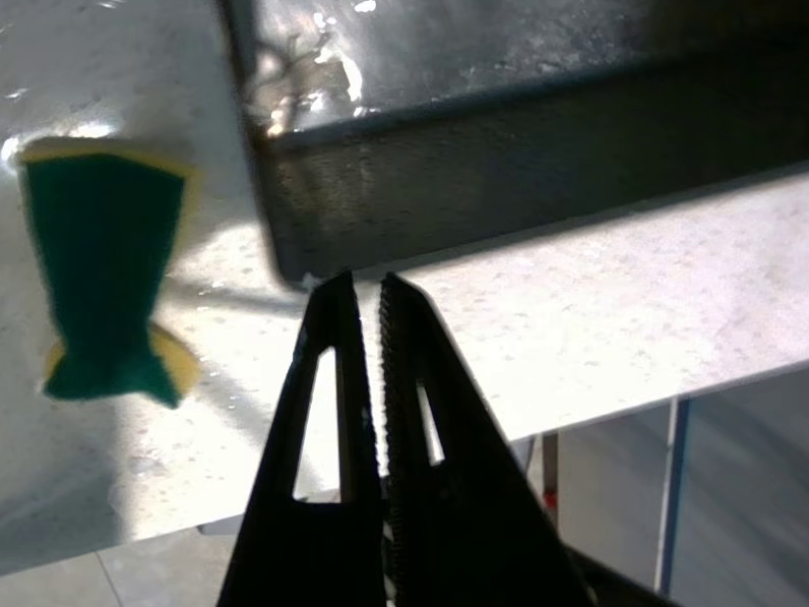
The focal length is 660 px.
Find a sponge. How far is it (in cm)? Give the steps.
Position in the image: (104, 191)
Endpoints: (103, 141), (116, 394)
Size in the image = √((116 − 103)² + (394 − 141)²) = 253 px
Actual size ≈ 9.7 cm
Distance from the camera = focal length × actual size ÷ size in the image = 660 × 9.7 ÷ 253 = 25.3 cm
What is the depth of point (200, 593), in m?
1.399
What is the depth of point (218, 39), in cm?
23.7
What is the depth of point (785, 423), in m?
0.680
